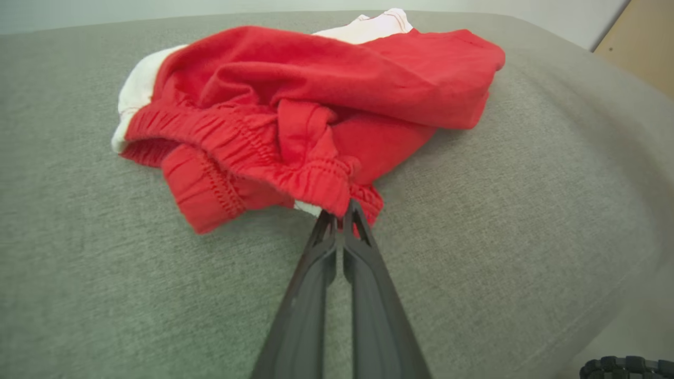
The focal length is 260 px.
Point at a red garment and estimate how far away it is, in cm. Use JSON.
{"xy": [286, 115], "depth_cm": 10.6}
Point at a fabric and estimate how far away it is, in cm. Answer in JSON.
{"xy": [523, 229], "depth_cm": 15.4}
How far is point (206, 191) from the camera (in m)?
0.10
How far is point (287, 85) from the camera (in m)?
0.11
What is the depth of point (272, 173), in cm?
9.4
